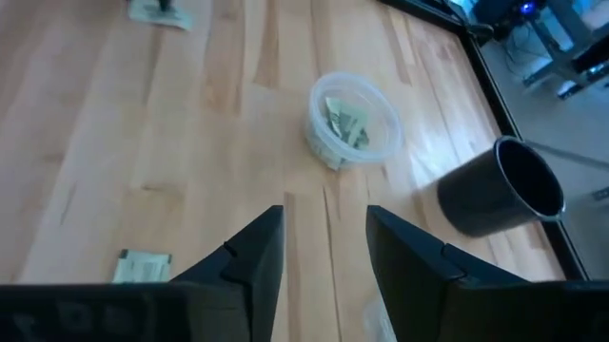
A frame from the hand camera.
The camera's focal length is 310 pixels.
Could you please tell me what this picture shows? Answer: It shows a wooden tabletop seen from above past two dark gripper fingers, with a black cup, a clear round container and some small pale green packet-like items on it.
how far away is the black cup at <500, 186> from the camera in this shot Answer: approximately 0.31 m
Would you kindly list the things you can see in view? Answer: A black cup, a clear round container, small pale green packet-like items, a wooden table and black gripper fingers.
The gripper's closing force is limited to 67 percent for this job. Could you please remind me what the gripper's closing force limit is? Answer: 67 percent
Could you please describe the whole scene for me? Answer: A black gripper points toward a light wooden table with a dark edge on the right. A clear round container holding something pale green stands near the middle, with a black cup to its right. Small pale green items lie on the left side of the table, and some equipment is visible beyond the table at the upper right.
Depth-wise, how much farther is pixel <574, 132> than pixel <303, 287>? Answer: approximately 2.56 m
